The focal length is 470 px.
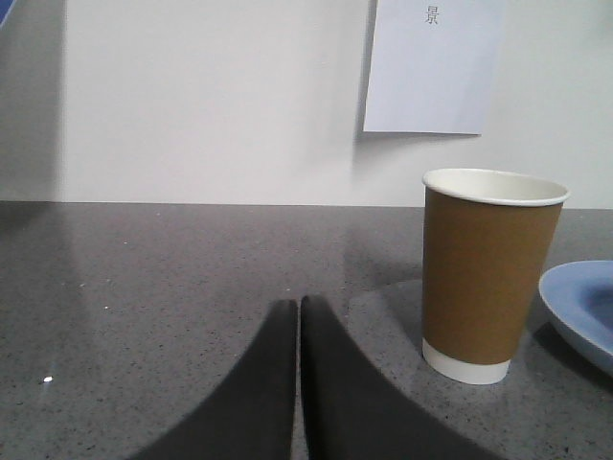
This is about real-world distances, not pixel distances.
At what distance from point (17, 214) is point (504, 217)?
59.0 centimetres

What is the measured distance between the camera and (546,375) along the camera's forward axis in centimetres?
32.5

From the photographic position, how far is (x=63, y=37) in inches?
24.39

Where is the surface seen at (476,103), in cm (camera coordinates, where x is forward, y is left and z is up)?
(68.8, -26.7, 15.5)

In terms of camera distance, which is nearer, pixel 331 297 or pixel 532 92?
pixel 331 297

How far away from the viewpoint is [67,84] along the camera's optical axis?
0.637 metres

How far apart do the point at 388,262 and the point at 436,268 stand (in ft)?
0.616

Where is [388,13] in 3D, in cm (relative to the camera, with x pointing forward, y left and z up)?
(60.2, -12.2, 25.0)

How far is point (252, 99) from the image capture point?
2.185ft

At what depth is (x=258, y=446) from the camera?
0.061m

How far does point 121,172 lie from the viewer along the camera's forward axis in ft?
2.229

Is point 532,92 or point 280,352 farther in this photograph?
point 532,92

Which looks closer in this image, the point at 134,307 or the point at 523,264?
the point at 523,264

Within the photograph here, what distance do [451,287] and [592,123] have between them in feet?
1.902

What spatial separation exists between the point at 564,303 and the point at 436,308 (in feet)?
0.499

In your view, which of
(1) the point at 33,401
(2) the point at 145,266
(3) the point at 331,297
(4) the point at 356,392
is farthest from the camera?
(2) the point at 145,266

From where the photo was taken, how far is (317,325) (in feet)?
0.325

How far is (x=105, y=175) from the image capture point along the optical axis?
679 mm

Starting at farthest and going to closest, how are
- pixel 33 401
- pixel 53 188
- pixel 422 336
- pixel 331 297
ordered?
pixel 53 188 > pixel 331 297 > pixel 422 336 > pixel 33 401

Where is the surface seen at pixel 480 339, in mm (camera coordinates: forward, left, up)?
(303, -120, -82)

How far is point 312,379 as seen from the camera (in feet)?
0.290

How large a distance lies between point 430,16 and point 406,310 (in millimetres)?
415

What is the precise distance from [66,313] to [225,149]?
0.359m
